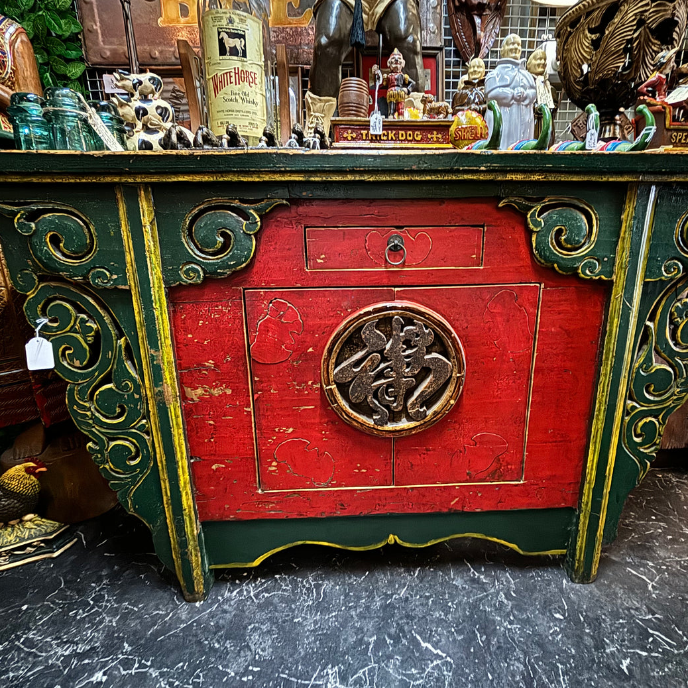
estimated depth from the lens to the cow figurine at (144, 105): 70.9 centimeters
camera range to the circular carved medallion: 67.7 centimeters
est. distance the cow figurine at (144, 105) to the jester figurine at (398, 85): 41.1 centimeters
